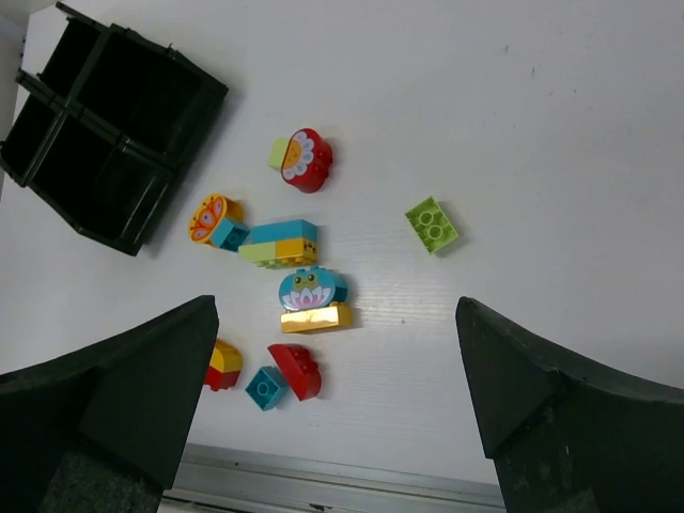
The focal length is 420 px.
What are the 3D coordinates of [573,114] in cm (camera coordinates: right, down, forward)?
(19.9, -12.4, 37.3)

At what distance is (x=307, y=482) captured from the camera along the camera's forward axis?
422 millimetres

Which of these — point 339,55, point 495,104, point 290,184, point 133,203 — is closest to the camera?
point 495,104

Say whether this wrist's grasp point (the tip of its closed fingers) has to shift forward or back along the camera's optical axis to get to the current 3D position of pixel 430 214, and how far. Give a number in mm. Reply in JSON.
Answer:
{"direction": "forward", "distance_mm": 241}

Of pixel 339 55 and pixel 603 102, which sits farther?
pixel 339 55

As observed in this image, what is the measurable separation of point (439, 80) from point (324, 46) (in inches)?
6.07

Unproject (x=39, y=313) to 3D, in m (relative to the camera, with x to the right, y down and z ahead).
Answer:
(-0.461, 0.089, 0.613)

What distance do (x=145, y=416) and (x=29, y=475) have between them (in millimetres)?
34

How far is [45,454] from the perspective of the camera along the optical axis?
67 mm

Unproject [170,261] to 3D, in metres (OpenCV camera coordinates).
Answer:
(-0.229, 0.010, 0.529)

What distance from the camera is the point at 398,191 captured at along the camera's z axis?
0.43 metres

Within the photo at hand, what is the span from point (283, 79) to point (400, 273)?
282 mm

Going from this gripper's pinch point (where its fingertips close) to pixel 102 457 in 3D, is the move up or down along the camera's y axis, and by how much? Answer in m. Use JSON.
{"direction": "down", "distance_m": 0.022}

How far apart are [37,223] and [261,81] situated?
0.43 meters

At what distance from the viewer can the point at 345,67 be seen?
47.6 cm

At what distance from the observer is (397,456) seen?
38.4 centimetres

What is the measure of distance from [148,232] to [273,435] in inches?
11.42

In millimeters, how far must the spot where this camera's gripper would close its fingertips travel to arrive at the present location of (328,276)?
259

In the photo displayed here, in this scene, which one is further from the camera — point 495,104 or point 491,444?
point 495,104

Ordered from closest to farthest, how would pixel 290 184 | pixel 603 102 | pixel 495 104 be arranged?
pixel 603 102, pixel 495 104, pixel 290 184

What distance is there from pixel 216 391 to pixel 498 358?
430 mm

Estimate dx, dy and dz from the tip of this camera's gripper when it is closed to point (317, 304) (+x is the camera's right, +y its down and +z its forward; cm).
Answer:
(-2.6, 3.0, 25.8)

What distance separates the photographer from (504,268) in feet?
1.23

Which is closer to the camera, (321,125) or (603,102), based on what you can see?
(603,102)

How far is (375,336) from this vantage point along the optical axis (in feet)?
1.35

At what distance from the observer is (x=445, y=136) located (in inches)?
16.40

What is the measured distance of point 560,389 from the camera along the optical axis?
7.6 cm
